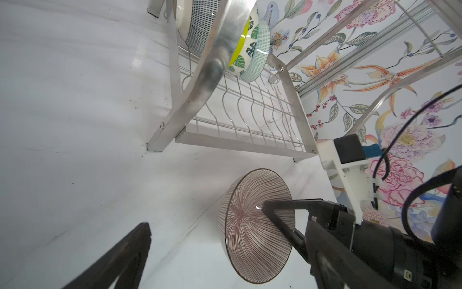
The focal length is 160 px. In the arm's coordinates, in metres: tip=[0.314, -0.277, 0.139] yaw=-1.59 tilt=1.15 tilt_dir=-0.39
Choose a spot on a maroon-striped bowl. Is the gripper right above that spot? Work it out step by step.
Maroon-striped bowl: pixel (240, 225)
Spot straight below the gripper: (153, 241)
Gap right in the image ≈ 0.096 m
Gap up in the image ≈ 0.017 m
Image right, in the arm's axes = (cos(yaw), sin(yaw)) = (cos(-1.59), sin(-1.59)) = (-0.019, -1.000)
Image up, in the arm's axes = (-sin(yaw), cos(yaw)) = (1.000, -0.019)
Move = gap right × image right + gap up × image up = 0.096 × (-0.019, -1.000) + 0.017 × (1.000, -0.019) = (0.015, -0.096) m
Target = tip + move = (0.314, -0.277) + (0.015, -0.096) = (0.329, -0.373) m
Distance to move = √(0.015² + (-0.096)²) = 0.097 m
Lined up (within 0.02 m)? 0.097 ≥ 0.02, so no
